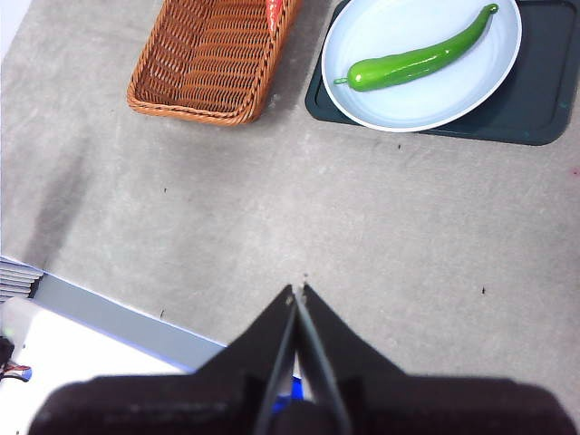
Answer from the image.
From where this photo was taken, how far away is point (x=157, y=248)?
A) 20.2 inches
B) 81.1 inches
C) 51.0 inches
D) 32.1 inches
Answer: A
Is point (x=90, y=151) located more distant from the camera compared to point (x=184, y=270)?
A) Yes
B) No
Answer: A
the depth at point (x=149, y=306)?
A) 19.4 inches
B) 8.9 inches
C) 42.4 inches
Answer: A
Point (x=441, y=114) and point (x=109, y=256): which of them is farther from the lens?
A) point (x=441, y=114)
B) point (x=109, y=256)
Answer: B
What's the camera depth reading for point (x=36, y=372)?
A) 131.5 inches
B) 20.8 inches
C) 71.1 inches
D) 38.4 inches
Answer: B
